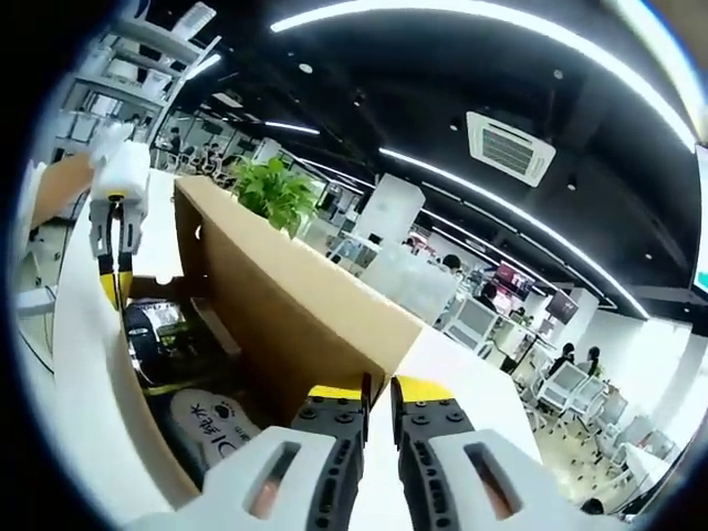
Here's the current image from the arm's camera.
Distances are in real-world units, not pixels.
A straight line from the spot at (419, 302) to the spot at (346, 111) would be 11.5 ft long.
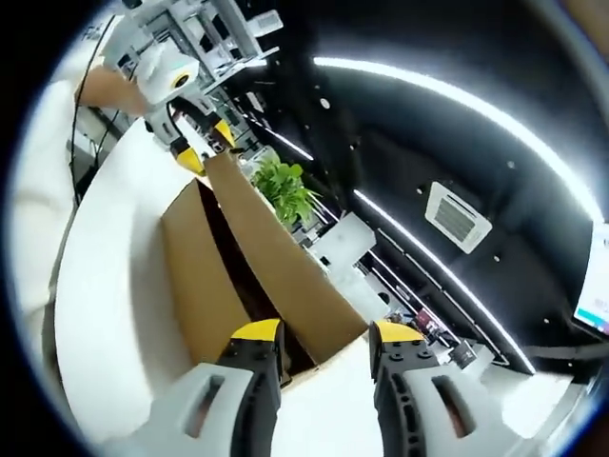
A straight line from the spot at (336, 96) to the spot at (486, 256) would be 11.3 ft long.
